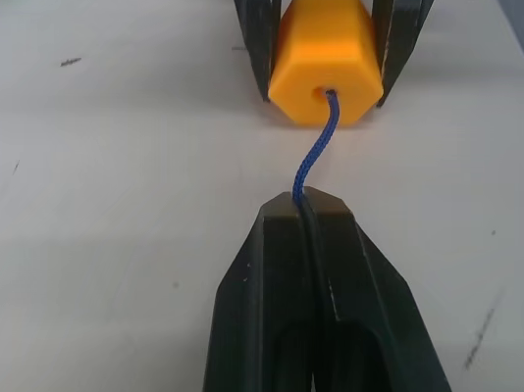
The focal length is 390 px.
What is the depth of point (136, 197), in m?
0.110
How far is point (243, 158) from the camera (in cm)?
11.6
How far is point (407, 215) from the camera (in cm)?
10.4
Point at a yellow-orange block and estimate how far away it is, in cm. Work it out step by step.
Pixel: (327, 49)
Endpoints: (277, 56), (375, 56)
Size in the image = 375 − 277 = 98 px
Actual size ≈ 2.7 cm
Distance = focal length × actual size / size in the image = 390 × 2.7 / 98 = 10.7 cm
